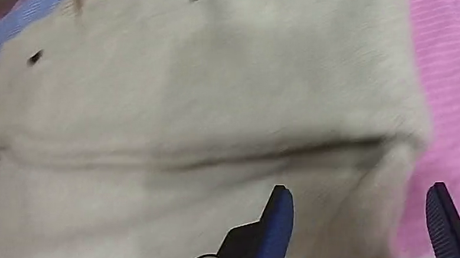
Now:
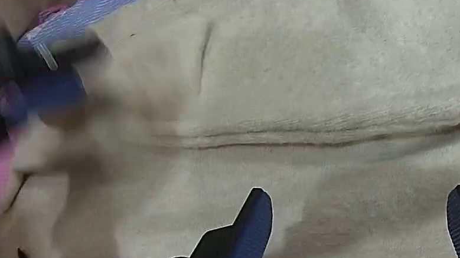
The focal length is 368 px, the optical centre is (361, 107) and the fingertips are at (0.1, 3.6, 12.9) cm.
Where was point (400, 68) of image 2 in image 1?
[246, 86]
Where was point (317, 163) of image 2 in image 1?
[164, 187]
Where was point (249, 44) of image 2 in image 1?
[123, 62]
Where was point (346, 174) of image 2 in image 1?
[191, 199]
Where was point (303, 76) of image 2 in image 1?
[159, 96]
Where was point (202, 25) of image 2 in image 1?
[91, 42]
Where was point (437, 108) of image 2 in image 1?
[268, 133]
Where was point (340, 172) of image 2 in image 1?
[186, 197]
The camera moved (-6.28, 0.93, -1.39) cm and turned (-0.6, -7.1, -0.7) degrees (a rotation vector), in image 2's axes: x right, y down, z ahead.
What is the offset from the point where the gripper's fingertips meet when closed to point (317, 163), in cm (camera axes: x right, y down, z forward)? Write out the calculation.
In image 1: (164, 187)
Lens distortion: too large to triangulate
Estimated depth ≈ 19.6 cm
Right of the camera = (x - centre x) * depth / focal length = (317 - 361) * 19.6 / 368 = -2.3 cm
Down from the camera = (y - centre y) * depth / focal length = (163 - 107) * 19.6 / 368 = 3.0 cm
Offset = (right, down, depth) - fingertips = (-2.3, 3.0, 19.6) - (0.1, 3.6, 12.9) = (-2.4, -0.6, 6.7) cm
Would closing now pinch that exact spot? no
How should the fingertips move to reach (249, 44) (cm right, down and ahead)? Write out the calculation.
In image 1: (123, 62)
Lens distortion: too large to triangulate
Estimated depth ≈ 26.4 cm
Right of the camera ≈ -8.4 cm
Down from the camera ≈ -4.7 cm
Offset = (right, down, depth) - fingertips = (-8.4, -4.7, 26.4) - (0.1, 3.6, 12.9) = (-8.5, -8.3, 13.5) cm
Would closing now pinch that exact spot? no
